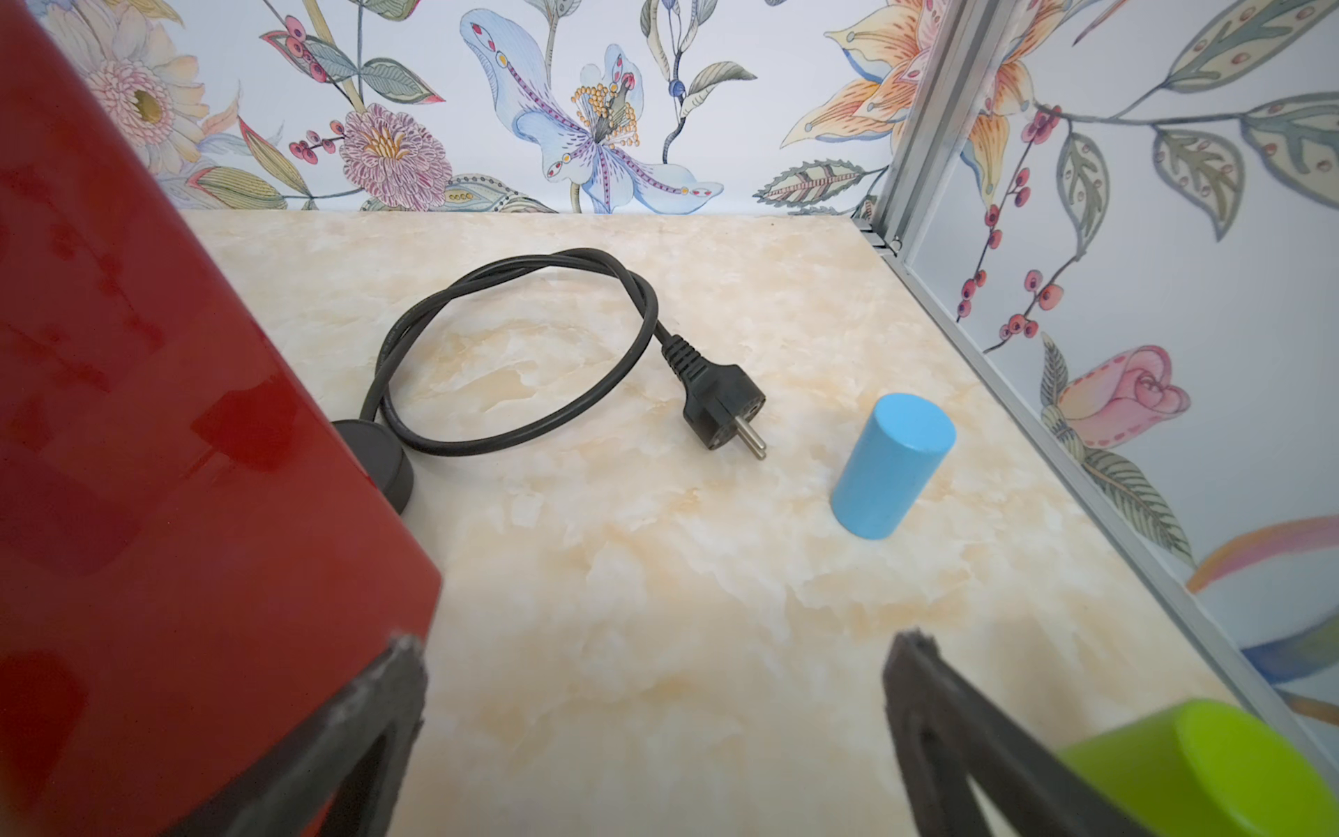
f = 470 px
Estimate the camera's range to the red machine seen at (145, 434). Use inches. Its depth is about 3.1 inches.
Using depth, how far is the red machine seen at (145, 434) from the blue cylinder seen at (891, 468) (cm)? Best guess: 20.8 centimeters.
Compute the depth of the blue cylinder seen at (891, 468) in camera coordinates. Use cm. I'd say 18.3 centimeters.
